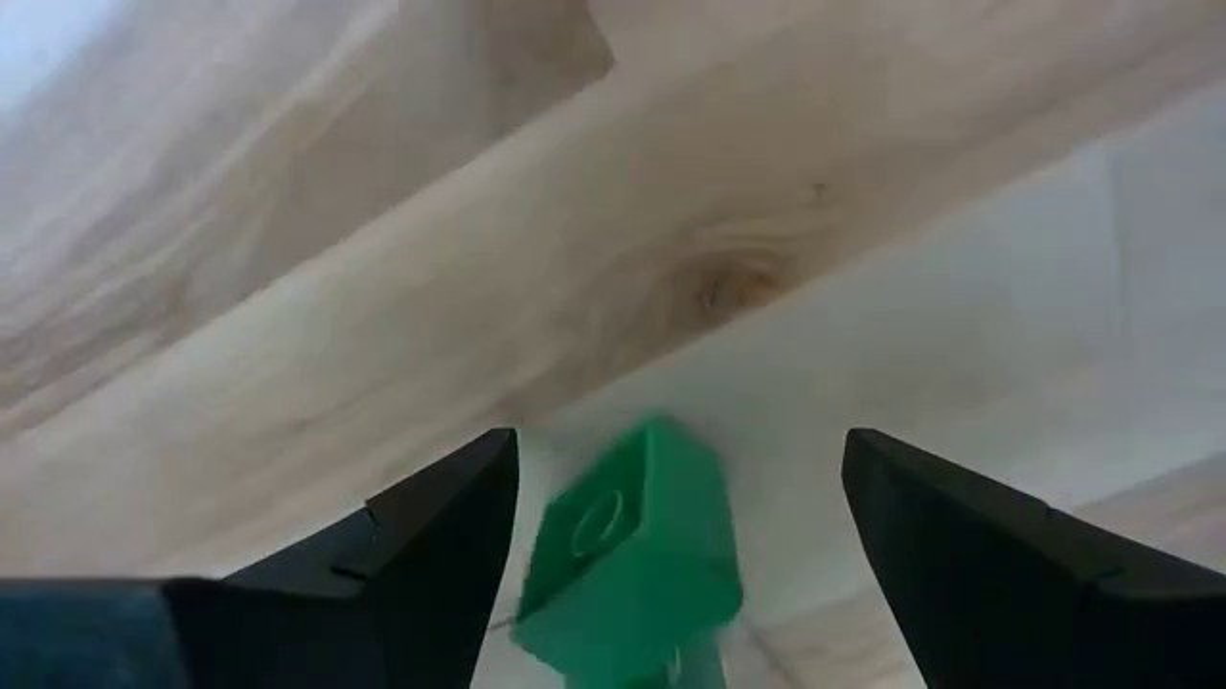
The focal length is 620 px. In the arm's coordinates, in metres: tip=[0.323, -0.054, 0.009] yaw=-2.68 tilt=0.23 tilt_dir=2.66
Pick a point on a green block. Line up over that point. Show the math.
Green block: at (636, 555)
Going straight down, the gripper lands at: (675, 458)
Offset right in the image ≈ -0.010 m
Offset up in the image ≈ 0.002 m
Image right, in the arm's axes = (cos(yaw), sin(yaw)) = (cos(-2.68), sin(-2.68)) = (-0.895, -0.445)
Image up, in the arm's axes = (-sin(yaw), cos(yaw)) = (0.445, -0.895)
Move = offset right × image right + offset up × image up = -0.010 × (-0.895, -0.445) + 0.002 × (0.445, -0.895) = (0.010, 0.003) m
New position = tip + move = (0.323, -0.054) + (0.010, 0.003) = (0.333, -0.051) m
Distance to move = √(0.010² + 0.003²) = 0.010 m
Lined up before moving (within 0.02 m)? 0.010 < 0.02, so yes
